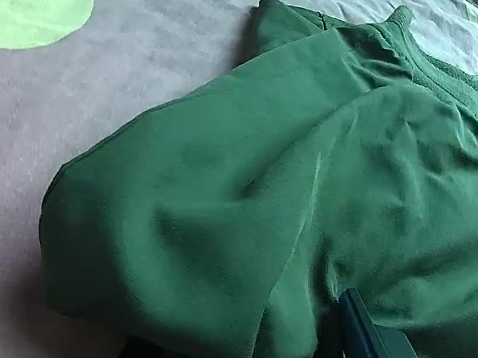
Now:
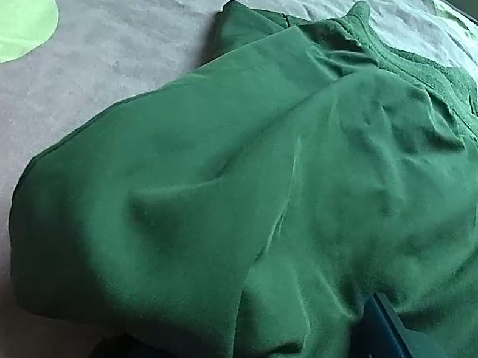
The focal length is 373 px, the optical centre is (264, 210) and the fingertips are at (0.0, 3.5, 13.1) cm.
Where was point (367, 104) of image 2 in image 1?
[390, 119]
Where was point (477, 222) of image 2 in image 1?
out of view
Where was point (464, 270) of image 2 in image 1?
[475, 294]
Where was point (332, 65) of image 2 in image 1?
[366, 76]
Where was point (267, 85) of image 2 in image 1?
[298, 93]
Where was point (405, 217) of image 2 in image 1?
[421, 236]
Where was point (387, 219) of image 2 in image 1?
[401, 238]
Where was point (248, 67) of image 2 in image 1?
[282, 72]
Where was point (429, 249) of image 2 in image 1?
[439, 271]
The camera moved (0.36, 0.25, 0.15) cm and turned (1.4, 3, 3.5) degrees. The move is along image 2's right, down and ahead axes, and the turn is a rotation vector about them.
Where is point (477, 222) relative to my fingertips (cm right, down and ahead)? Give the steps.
Same point in image 1: out of view, so can't triangulate
Estimated depth: about 14.0 cm
Right of the camera: about 9.1 cm
Down from the camera: about 0.5 cm
From the fingertips = (right, down, depth) - fingertips = (9.1, 0.5, 14.0) - (0.0, 3.5, 13.1) = (9.1, -3.0, 0.9) cm
Between the fingers? no
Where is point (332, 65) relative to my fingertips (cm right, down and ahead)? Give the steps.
Same point in image 1: (366, 76)
Lens distortion: too large to triangulate
Estimated depth: about 16.0 cm
Right of the camera: about 3.1 cm
Down from the camera: about -6.6 cm
From the fingertips = (right, down, depth) - fingertips = (3.1, -6.6, 16.0) - (0.0, 3.5, 13.1) = (3.1, -10.1, 2.9) cm
Between the fingers? no
